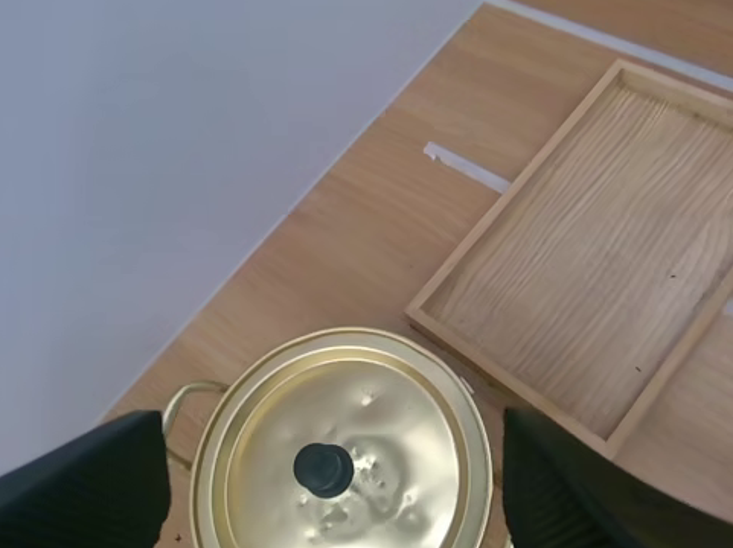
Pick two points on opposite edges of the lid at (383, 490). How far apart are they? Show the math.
Actual span ≈ 16.8 cm
Edges: (192, 490), (491, 490)
Span in the image = 491 - 192 = 299 px
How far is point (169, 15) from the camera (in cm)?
32.4
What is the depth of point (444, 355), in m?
0.412
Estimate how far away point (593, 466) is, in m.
0.086
